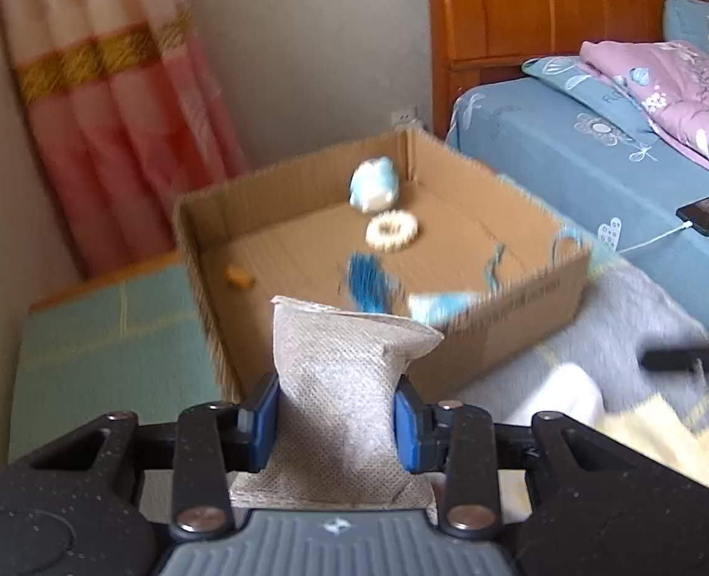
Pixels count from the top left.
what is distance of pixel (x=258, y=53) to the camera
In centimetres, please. About 101.9 cm
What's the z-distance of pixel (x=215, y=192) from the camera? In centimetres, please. About 40.5 cm
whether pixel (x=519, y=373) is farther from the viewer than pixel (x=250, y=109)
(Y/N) N
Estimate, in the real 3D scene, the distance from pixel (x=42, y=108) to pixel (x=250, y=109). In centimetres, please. About 62.0 cm
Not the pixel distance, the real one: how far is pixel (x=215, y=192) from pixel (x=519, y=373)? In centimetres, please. About 30.3 cm
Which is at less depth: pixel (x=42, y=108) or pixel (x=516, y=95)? Pixel (x=42, y=108)
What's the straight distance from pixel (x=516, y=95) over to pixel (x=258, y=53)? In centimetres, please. About 65.8 cm
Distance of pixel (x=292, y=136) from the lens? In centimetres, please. About 119.0 cm
